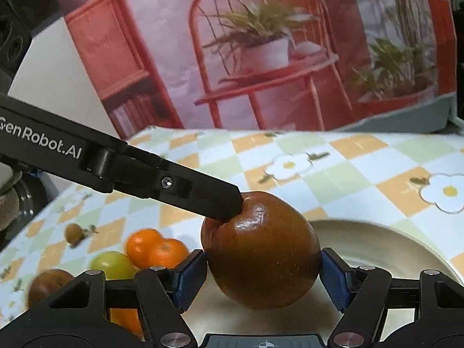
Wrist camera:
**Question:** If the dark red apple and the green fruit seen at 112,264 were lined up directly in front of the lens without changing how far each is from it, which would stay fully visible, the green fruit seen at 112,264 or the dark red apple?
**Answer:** The dark red apple.

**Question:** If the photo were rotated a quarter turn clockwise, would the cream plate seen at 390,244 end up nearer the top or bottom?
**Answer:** Bottom.

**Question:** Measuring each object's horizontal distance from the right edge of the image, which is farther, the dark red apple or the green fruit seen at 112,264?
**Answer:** The green fruit.

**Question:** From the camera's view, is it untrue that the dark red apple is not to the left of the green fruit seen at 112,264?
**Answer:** No.

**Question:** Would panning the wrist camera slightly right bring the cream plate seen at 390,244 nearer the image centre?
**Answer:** Yes.

